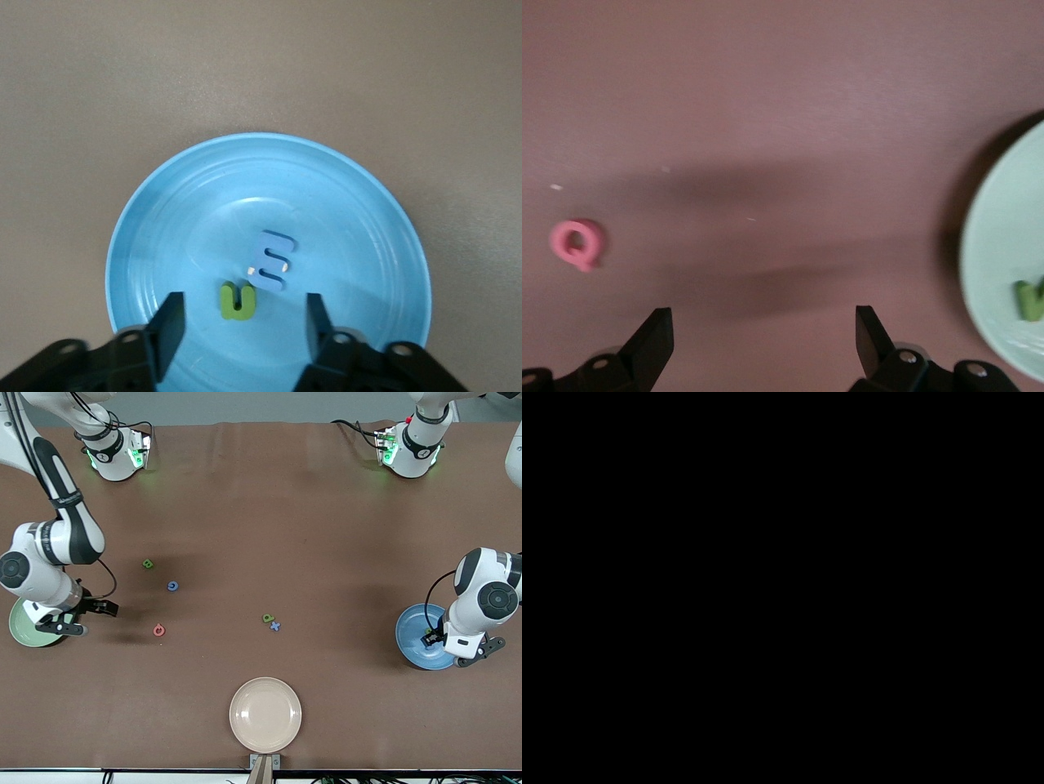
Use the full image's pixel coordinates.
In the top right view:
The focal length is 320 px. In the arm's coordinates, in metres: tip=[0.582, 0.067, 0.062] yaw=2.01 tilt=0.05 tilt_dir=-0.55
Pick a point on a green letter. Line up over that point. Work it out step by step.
Green letter: pixel (1029, 300)
Spot straight below the gripper: (773, 265)
Offset right in the image ≈ 0.179 m
Offset up in the image ≈ -0.022 m
Image right, in the arm's axes = (cos(yaw), sin(yaw)) = (cos(2.01), sin(2.01)) = (-0.425, 0.905)
Image up, in the arm's axes = (-sin(yaw), cos(yaw)) = (-0.905, -0.425)
Move = offset right · image right + offset up · image up = 0.179 · (-0.425, 0.905) + (-0.022) · (-0.905, -0.425) = (-0.056, 0.171) m
New position = tip + move = (0.582, 0.067) + (-0.056, 0.171) = (0.526, 0.238) m
Length of the move = √((-0.056)² + 0.171²) = 0.180 m
Lined up before moving (within 0.02 m)? 0.180 ≥ 0.02, so no
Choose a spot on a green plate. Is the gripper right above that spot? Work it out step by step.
Green plate: pixel (995, 270)
Spot straight below the gripper: (773, 265)
Offset right in the image ≈ 0.156 m
Offset up in the image ≈ -0.002 m
Image right, in the arm's axes = (cos(yaw), sin(yaw)) = (cos(2.01), sin(2.01)) = (-0.425, 0.905)
Image up, in the arm's axes = (-sin(yaw), cos(yaw)) = (-0.905, -0.425)
Move = offset right · image right + offset up · image up = 0.156 · (-0.425, 0.905) + (-0.002) · (-0.905, -0.425) = (-0.064, 0.142) m
New position = tip + move = (0.582, 0.067) + (-0.064, 0.142) = (0.518, 0.209) m
Length of the move = √((-0.064)² + 0.142²) = 0.156 m
Lined up (within 0.02 m)? 0.156 ≥ 0.02, so no
